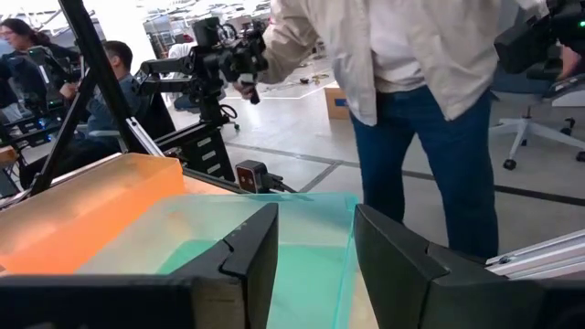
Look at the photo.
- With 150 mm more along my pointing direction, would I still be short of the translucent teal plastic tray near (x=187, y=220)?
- Yes
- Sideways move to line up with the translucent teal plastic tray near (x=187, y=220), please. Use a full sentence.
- Measured left/right from the fingertips, the translucent teal plastic tray near (x=187, y=220) sits 155 mm to the left.
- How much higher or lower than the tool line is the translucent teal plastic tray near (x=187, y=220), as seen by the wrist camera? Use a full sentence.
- In the gripper frame, the vertical correction needed to align with the translucent teal plastic tray near (x=187, y=220) is 149 mm down.
